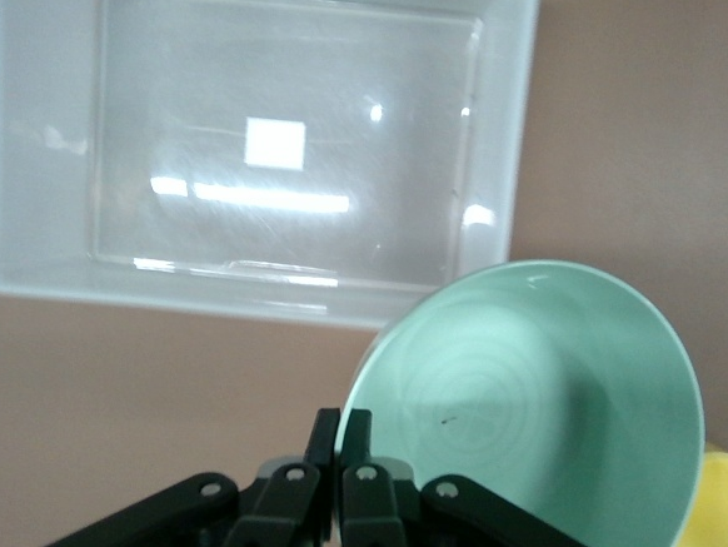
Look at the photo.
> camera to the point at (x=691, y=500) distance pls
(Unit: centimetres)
The point at (x=691, y=500) has a depth from the camera of 14.5 centimetres.
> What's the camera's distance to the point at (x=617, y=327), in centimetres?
The point at (x=617, y=327) is at a depth of 16.2 centimetres.
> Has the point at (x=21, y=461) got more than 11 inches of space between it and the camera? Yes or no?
Yes.
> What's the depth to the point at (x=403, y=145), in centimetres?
From the viewpoint of this photo, the point at (x=403, y=145) is 38.0 centimetres away.
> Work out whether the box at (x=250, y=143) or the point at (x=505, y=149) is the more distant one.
When the box at (x=250, y=143) and the point at (x=505, y=149) are compared by camera distance, the farther is the box at (x=250, y=143).
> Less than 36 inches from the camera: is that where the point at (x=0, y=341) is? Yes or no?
Yes.
